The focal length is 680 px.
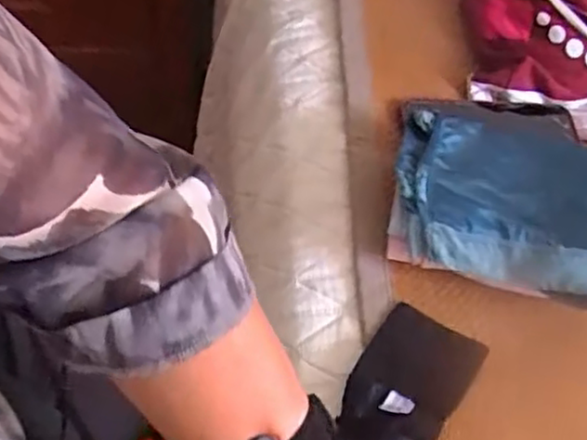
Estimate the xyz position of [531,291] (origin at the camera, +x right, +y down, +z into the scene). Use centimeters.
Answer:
(17.8, 5.4, 50.6)

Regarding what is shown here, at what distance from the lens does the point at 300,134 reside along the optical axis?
1.955ft

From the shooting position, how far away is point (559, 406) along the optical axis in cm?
46.6

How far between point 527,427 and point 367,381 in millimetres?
109

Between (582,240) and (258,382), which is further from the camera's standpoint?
(582,240)

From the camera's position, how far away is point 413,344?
0.487m

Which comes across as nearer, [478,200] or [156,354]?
[156,354]

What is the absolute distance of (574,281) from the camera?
0.476m

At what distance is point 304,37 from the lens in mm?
641

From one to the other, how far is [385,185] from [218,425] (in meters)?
0.318

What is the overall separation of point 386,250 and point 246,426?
261mm

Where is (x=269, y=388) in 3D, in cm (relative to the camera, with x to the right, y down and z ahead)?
(-1.0, 7.1, 29.1)

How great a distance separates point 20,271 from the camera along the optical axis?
0.252 m

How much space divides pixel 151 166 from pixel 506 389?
1.040ft

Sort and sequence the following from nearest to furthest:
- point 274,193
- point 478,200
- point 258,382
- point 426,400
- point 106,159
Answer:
point 106,159 < point 258,382 < point 426,400 < point 478,200 < point 274,193

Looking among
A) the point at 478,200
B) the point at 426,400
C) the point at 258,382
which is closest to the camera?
the point at 258,382

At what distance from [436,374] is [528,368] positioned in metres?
0.069

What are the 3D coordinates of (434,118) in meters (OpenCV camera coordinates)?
(0.111, -0.080, 0.535)

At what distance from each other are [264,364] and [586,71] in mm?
469

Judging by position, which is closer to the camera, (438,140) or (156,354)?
(156,354)

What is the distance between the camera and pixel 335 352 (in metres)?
0.488

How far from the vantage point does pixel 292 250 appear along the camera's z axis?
53.5 centimetres

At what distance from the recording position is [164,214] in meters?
0.260
